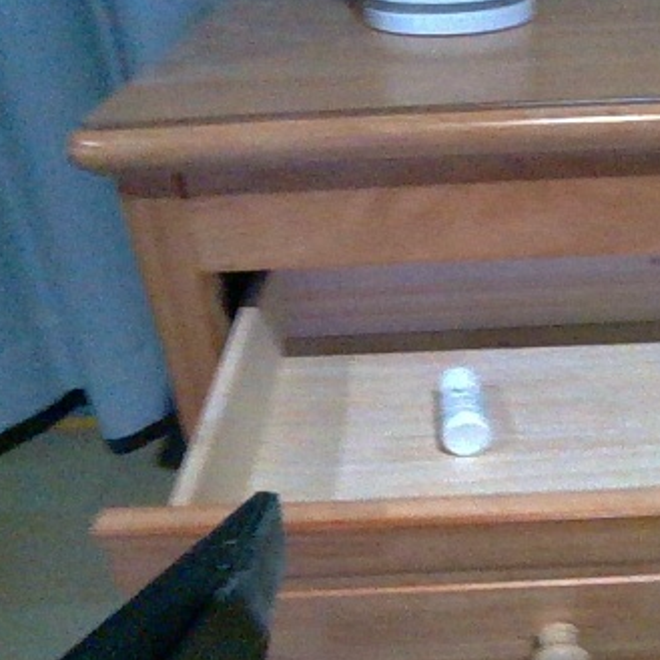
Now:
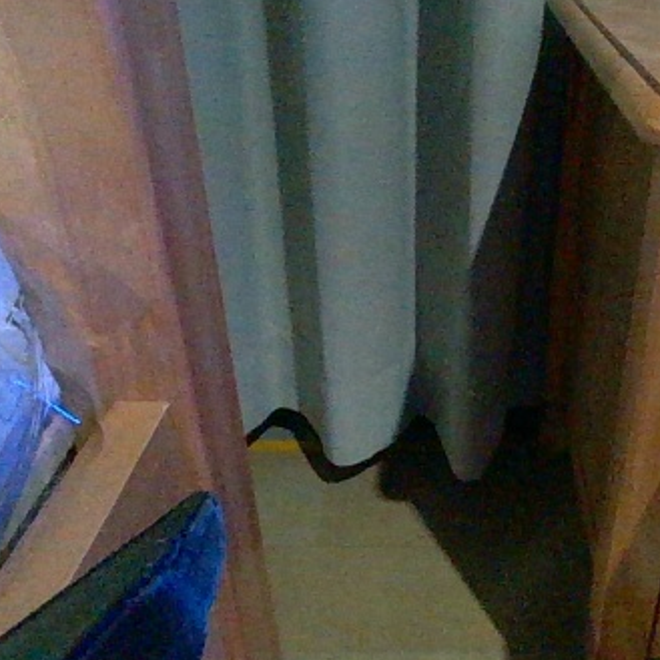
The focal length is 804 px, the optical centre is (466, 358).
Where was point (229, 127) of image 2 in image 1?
hidden
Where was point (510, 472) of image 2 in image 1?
hidden
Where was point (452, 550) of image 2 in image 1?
hidden
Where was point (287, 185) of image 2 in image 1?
hidden
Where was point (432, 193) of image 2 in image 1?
hidden
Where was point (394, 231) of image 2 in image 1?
hidden
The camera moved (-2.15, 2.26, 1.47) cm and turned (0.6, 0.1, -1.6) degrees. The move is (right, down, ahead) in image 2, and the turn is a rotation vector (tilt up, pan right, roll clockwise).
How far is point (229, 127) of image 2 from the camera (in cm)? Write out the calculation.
Match in image 1: hidden, so can't triangulate
Depth ~ 69.6 cm
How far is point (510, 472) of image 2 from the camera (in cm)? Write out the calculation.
Match in image 1: hidden, so can't triangulate
Depth ~ 93.9 cm
